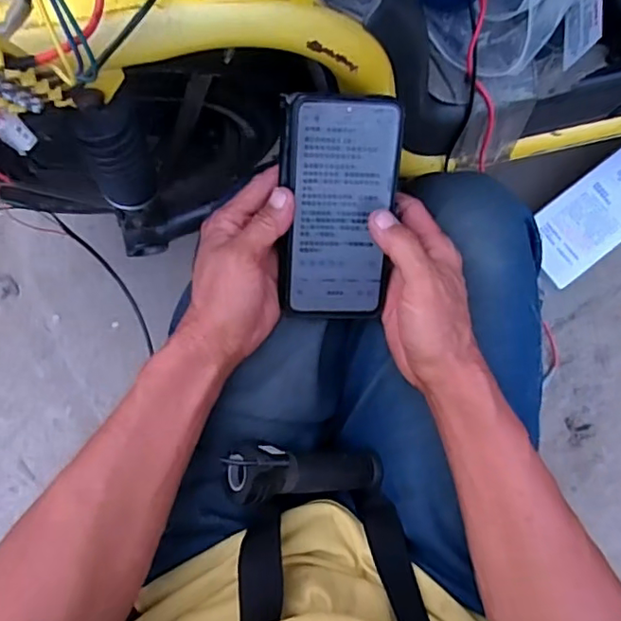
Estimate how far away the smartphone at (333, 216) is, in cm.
41.8
